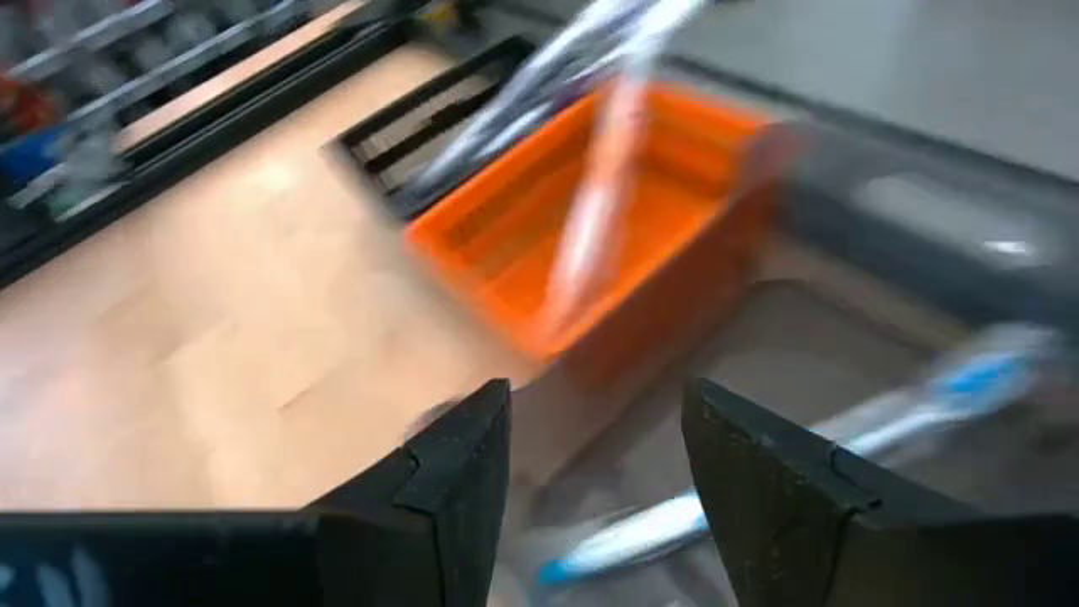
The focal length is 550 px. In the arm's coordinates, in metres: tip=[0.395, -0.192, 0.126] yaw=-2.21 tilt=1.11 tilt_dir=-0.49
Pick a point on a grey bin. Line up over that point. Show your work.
Grey bin: at (590, 483)
Where the gripper would land: (664, 575)
Error right in the image ≈ -0.025 m
Error up in the image ≈ 0.037 m
Image right, in the arm's axes = (cos(yaw), sin(yaw)) = (cos(-2.21), sin(-2.21)) = (-0.597, -0.803)
Image up, in the arm's axes = (-sin(yaw), cos(yaw)) = (0.803, -0.597)
Move = error right × image right + error up × image up = -0.025 × (-0.597, -0.803) + 0.037 × (0.803, -0.597) = (0.045, -0.002) m
Target = tip + move = (0.395, -0.192) + (0.045, -0.002) = (0.440, -0.194) m
Distance to move = √(0.045² + (-0.002)²) = 0.045 m
Lined up before moving (within 0.02 m)? 0.045 ≥ 0.02, so no
